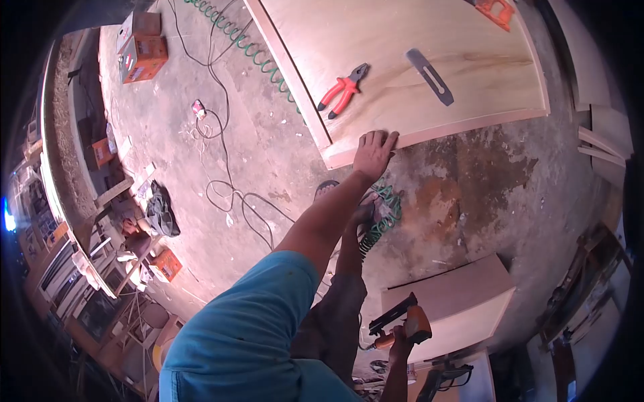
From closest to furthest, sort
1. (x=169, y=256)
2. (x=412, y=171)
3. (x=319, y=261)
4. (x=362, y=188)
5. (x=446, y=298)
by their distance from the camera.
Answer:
1. (x=319, y=261)
2. (x=362, y=188)
3. (x=412, y=171)
4. (x=446, y=298)
5. (x=169, y=256)

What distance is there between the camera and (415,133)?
0.483 m

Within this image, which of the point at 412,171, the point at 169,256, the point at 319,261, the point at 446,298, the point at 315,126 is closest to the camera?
the point at 319,261

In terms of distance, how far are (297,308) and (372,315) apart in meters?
1.422

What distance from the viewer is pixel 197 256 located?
1463 millimetres

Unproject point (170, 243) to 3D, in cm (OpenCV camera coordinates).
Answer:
(-138.3, 34.1, 144.6)

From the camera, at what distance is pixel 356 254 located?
31.02 inches

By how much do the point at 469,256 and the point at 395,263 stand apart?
49.7 centimetres

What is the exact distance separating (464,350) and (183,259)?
10.395 feet

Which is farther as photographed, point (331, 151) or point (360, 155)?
point (331, 151)

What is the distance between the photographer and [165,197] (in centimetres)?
114.5

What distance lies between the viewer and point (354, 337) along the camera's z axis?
0.536 metres

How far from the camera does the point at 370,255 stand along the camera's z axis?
1119mm

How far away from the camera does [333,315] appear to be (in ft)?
1.914

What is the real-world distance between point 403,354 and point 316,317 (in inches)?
11.83

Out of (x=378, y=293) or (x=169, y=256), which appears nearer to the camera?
(x=378, y=293)

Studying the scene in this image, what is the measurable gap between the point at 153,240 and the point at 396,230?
194.5 centimetres

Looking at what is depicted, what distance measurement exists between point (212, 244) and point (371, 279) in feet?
3.741

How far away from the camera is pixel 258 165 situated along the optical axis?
997 millimetres

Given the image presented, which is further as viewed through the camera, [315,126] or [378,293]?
[378,293]

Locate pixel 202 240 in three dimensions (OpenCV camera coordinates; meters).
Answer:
(-0.914, 0.260, 1.334)

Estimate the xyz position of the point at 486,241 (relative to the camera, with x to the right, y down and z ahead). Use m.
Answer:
(0.967, 0.213, 0.944)

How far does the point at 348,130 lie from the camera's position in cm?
53.1
